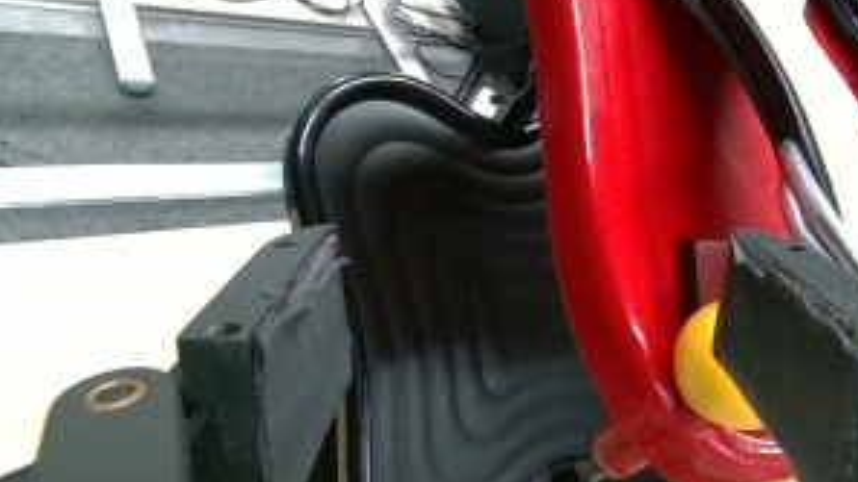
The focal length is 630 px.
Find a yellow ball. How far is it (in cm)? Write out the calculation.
Location: (712, 396)
Edges: (689, 320), (728, 426)
Size in pixels = √((728 - 689)² + (426 - 320)²) = 113 px
Physical size ≈ 2.6 cm
Distance from the camera = focal length × physical size / size in pixels = 630 × 2.6 / 113 = 14.5 cm
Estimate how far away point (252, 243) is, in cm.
51.8
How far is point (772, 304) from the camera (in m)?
0.089
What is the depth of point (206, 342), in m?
0.071
